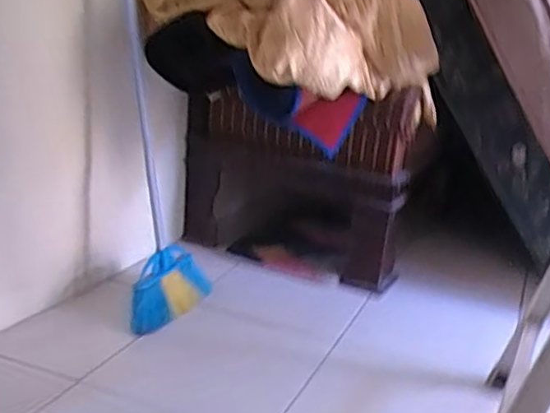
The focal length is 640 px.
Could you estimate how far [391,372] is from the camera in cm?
138.3

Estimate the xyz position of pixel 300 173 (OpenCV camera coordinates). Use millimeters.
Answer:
(72, -91, 1766)

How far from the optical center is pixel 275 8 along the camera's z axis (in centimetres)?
133.0

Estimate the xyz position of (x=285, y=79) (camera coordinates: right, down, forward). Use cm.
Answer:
(2.4, -26.1, 133.8)

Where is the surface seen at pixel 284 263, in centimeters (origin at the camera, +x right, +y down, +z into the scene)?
(3.1, 16.4, 185.9)

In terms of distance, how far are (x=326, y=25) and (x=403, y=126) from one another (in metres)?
0.375

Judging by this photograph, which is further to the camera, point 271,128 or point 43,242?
point 271,128

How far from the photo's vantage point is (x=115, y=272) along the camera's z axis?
1711 millimetres

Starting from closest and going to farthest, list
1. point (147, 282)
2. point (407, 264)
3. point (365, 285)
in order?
point (147, 282)
point (365, 285)
point (407, 264)

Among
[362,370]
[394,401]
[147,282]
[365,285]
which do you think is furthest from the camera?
[365,285]

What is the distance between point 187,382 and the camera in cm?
135.2

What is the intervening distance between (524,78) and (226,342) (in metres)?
0.997

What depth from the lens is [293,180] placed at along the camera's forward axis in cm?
178.8

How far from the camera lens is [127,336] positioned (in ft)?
4.829

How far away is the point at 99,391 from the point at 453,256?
1.189m

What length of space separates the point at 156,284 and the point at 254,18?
650 millimetres

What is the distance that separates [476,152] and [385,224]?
0.501 metres

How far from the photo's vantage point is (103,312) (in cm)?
161.4

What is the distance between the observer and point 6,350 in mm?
1383

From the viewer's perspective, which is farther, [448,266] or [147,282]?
[448,266]

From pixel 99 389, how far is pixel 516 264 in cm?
133.9

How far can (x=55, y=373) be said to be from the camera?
4.390 ft

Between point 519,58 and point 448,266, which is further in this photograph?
point 448,266
